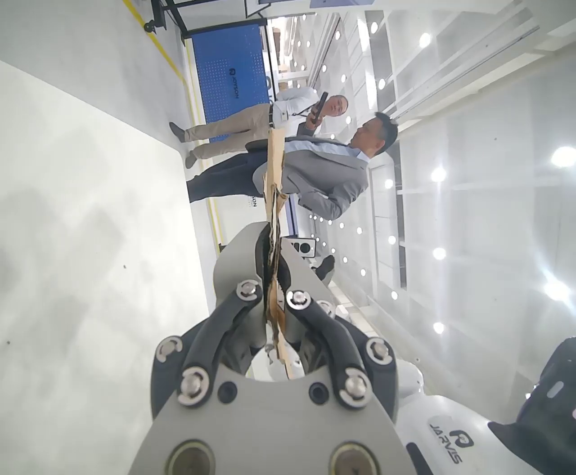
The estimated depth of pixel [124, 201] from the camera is 0.37 metres.
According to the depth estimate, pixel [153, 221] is 0.46 metres from the camera.
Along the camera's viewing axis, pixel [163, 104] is 1.95 metres out.
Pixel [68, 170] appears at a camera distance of 0.26 metres.
